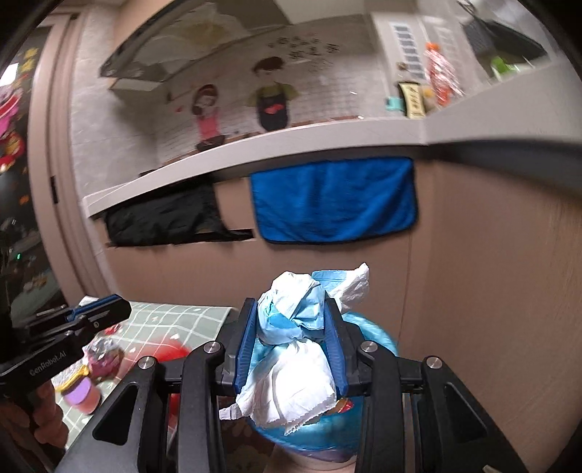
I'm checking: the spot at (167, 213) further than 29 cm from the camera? Yes
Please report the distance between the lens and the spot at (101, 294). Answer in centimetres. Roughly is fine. 84
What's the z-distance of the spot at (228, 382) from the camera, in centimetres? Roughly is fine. 6
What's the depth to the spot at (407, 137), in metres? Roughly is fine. 0.34
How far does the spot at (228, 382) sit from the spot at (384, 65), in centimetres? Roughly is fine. 114
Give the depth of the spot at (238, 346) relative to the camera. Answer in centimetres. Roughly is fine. 8
